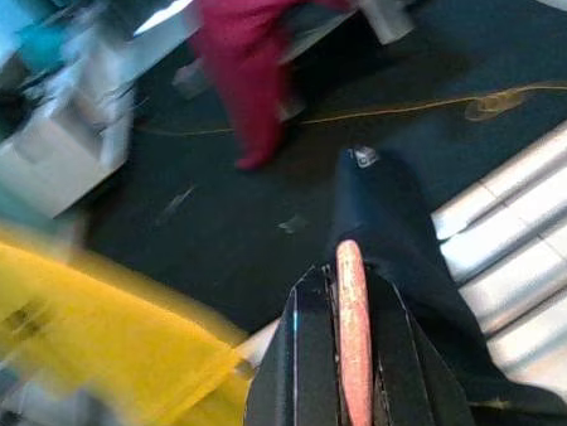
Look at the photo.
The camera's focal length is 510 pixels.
In this picture, how far from the camera is the spot at x=528, y=280? No need to be exact.

90 centimeters

distance from the spot at x=549, y=275 to the spot at x=391, y=415? No need to be exact.

94 centimeters

Estimate the camera's range to the spot at x=391, y=415. No need to be exact.

7 centimeters

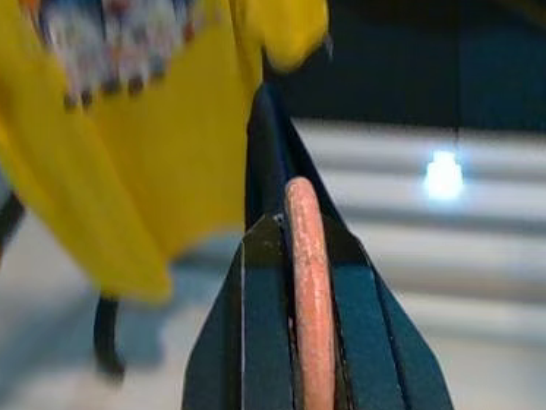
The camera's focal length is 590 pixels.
In this picture, how far from the camera is the spot at x=164, y=75? No need to be exact.

56 centimeters

distance from the spot at x=259, y=300 to the spot at x=504, y=403? No need to be exact.

88 centimeters

Estimate the camera's range to the spot at x=388, y=400. No need to be exact.

7 centimeters

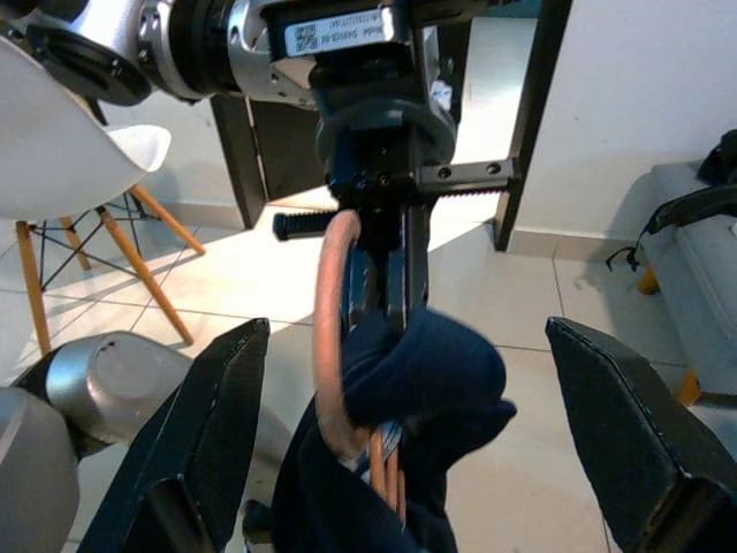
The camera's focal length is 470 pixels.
In this picture, how far from the camera is the spot at x=274, y=57? No need to be exact.

16 centimeters

distance from the spot at x=712, y=183 to the spot at x=261, y=60? No need to be exact.

105 centimeters

Estimate the camera's range to the spot at x=712, y=183. No need to be exact.

95 centimeters

